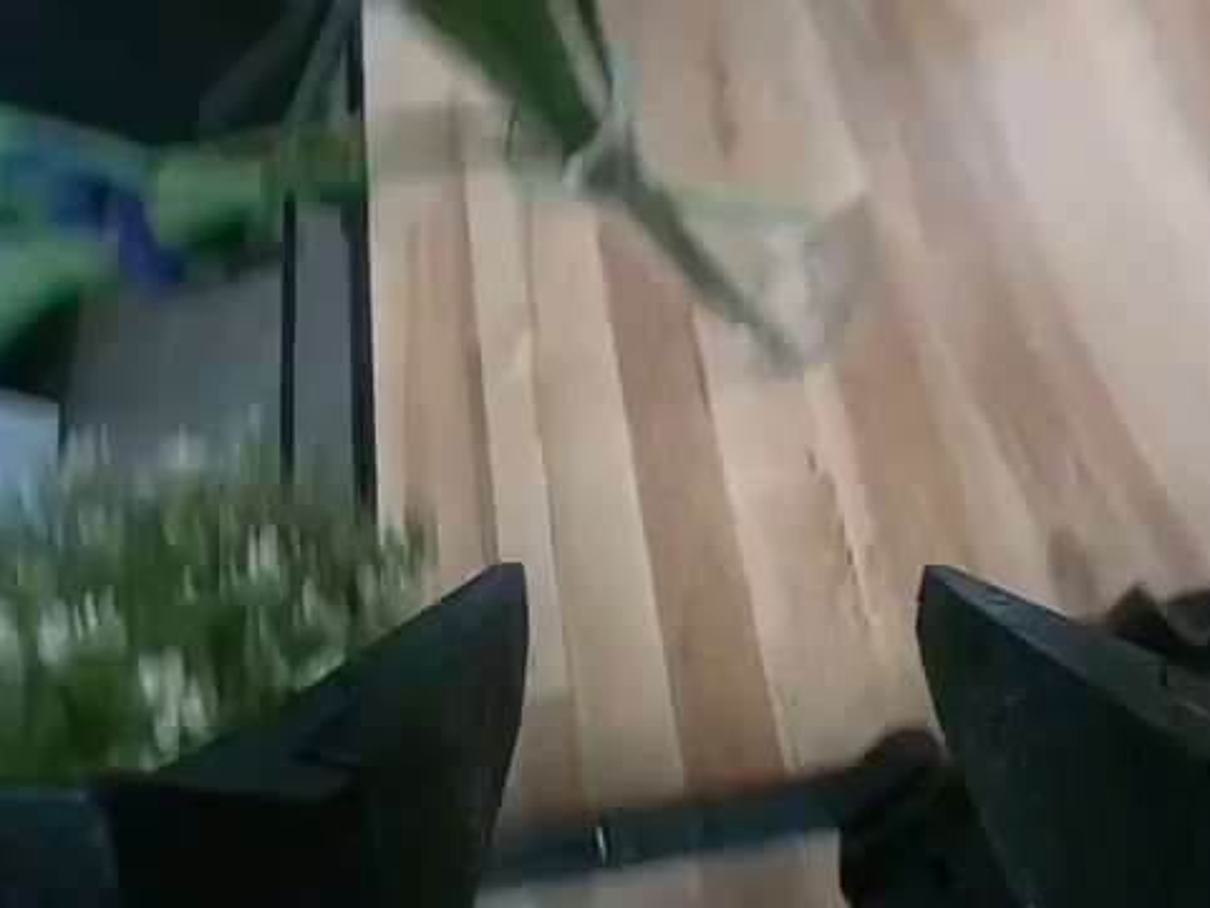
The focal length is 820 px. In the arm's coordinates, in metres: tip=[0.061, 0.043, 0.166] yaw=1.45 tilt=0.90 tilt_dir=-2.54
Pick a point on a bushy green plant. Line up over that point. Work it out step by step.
Bushy green plant: pixel (165, 588)
Where the gripper would land: (1074, 638)
Offset right in the picture ≈ -0.206 m
Offset up in the picture ≈ 0.013 m
Picture right, in the arm's axes = (cos(yaw), sin(yaw)) = (cos(1.45), sin(1.45)) = (0.121, 0.993)
Picture up, in the arm's axes = (-sin(yaw), cos(yaw)) = (-0.993, 0.121)
Move = offset right * picture right + offset up * picture up = -0.206 * (0.121, 0.993) + 0.013 * (-0.993, 0.121) = (-0.038, -0.203) m
Goal = tip + move = (0.061, 0.043) + (-0.038, -0.203) = (0.023, -0.160) m
Length of the move = sqrt((-0.038)^2 + (-0.203)^2) = 0.207 m
Lined up to begin with (within 0.02 m)? 0.207 >= 0.02, so no
